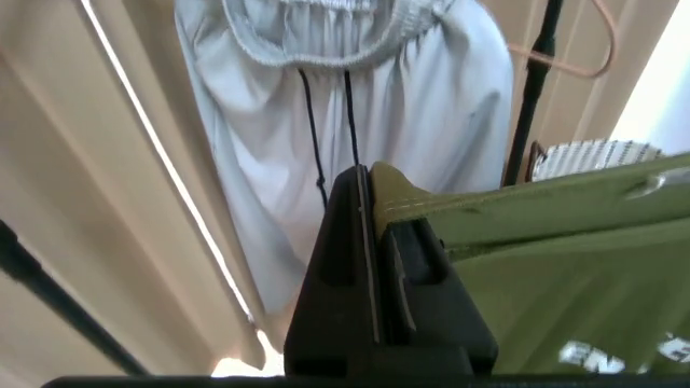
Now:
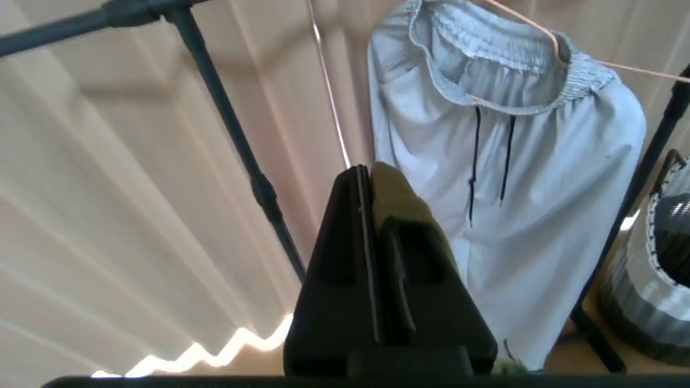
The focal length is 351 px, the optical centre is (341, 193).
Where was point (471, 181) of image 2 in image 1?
[320, 183]
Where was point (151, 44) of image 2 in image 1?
out of view
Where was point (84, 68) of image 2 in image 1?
out of view
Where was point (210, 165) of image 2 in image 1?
out of view
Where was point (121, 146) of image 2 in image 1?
out of view
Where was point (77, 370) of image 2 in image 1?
out of view
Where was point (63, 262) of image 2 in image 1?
out of view
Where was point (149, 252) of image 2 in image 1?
out of view
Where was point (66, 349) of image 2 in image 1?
out of view
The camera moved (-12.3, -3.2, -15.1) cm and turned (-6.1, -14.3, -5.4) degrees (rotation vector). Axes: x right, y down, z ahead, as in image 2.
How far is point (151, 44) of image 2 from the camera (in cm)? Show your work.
In image 1: out of view, so can't triangulate
Estimated depth ≈ 49.2 cm
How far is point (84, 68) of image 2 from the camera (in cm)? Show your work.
In image 1: out of view, so can't triangulate
Estimated depth ≈ 50.1 cm
